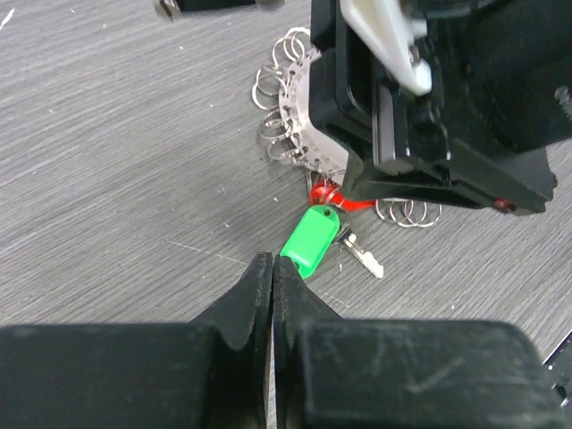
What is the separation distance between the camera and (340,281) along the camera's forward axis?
224 mm

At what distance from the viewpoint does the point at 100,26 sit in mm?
262

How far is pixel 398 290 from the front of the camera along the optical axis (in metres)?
0.229

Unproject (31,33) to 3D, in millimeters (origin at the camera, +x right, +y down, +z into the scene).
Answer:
(-167, -119, 248)

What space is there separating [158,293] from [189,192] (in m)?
0.061

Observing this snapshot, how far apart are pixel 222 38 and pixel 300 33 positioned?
0.062 meters

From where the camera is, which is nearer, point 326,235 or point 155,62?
point 326,235

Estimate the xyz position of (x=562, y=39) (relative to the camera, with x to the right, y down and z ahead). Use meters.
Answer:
(0.064, -0.040, 0.090)

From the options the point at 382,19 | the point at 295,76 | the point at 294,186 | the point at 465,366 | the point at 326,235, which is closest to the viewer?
the point at 465,366

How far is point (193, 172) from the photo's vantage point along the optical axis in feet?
0.762

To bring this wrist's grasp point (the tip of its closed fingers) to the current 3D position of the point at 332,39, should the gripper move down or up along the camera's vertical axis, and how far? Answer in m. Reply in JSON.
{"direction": "up", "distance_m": 0.073}

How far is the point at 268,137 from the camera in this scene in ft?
0.833

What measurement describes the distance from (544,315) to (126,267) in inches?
9.95

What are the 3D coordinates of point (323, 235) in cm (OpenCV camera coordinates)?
(2.1, 1.2, 22.2)

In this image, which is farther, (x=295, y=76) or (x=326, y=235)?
(x=295, y=76)

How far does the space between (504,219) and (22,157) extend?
1.003ft

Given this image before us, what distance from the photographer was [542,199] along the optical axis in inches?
5.18

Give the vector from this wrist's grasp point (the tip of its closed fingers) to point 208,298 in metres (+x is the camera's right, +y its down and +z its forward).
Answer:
(-0.036, 0.026, 0.055)

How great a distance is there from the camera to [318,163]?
0.809ft

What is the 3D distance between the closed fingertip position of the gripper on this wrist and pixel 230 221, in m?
0.081

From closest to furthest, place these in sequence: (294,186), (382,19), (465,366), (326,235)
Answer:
(465,366) < (382,19) < (326,235) < (294,186)

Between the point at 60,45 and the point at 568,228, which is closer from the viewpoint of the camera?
the point at 60,45

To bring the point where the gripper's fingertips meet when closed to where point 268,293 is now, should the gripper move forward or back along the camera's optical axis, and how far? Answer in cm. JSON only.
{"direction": "back", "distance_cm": 4.8}

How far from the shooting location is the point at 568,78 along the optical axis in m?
0.094

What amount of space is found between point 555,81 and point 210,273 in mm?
170

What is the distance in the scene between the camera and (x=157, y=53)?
263 mm
